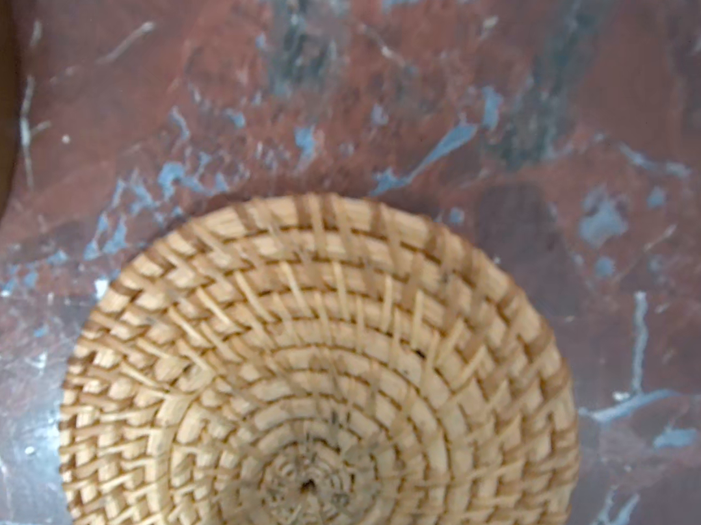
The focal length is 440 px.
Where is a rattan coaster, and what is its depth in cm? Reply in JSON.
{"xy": [318, 382], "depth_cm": 8.4}
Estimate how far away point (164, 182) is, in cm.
7.8
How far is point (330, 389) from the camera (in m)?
0.09
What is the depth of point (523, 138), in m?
0.07
